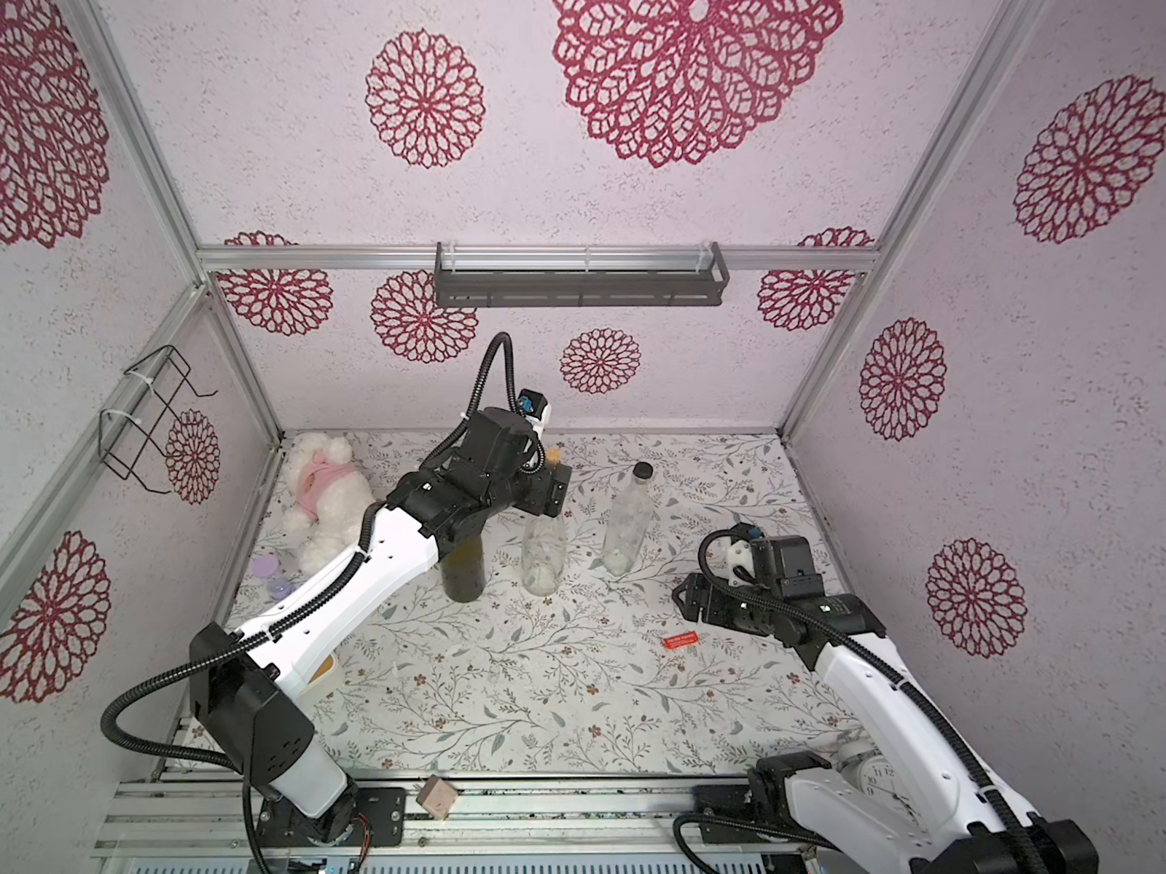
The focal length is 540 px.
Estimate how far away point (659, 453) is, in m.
1.20
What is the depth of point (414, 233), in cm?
92.9
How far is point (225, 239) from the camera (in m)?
0.93
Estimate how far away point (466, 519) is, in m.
0.53
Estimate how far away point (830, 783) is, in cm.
61.8
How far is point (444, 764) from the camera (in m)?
0.80
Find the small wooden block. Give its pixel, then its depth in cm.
(438, 798), 75.4 cm
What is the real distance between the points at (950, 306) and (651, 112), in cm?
53.8
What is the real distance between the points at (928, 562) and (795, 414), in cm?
44.9
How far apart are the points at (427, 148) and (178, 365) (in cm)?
51.5
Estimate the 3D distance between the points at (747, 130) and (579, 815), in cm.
103.4
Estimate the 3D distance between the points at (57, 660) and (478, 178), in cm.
89.2
